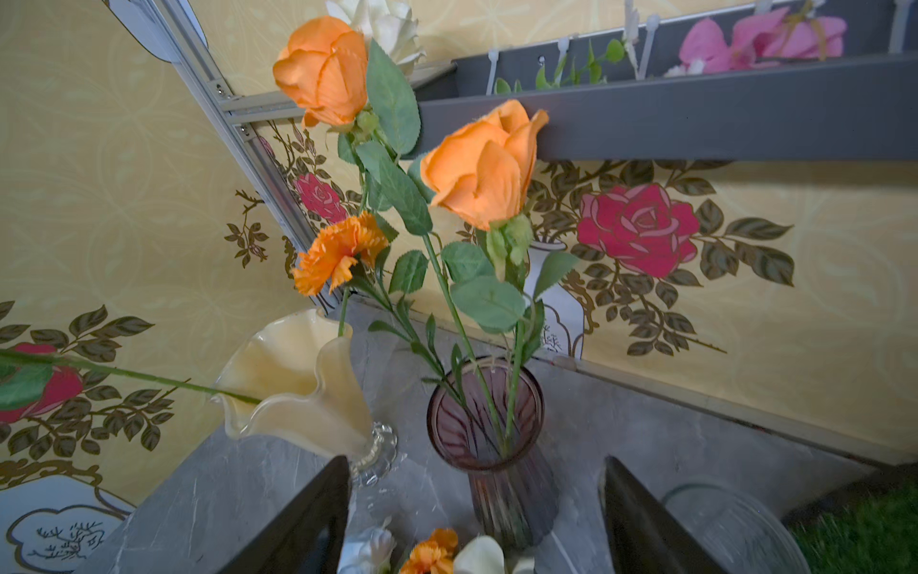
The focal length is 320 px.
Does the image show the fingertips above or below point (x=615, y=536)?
above
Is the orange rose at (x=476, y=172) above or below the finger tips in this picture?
above
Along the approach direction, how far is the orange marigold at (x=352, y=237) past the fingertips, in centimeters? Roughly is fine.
approximately 15 centimeters
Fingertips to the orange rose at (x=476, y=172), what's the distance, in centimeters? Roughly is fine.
approximately 13 centimeters
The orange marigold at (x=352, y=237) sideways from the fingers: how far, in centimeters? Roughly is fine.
8 centimeters left
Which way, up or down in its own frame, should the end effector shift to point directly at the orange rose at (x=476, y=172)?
up
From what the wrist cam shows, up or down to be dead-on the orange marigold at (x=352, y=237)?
up
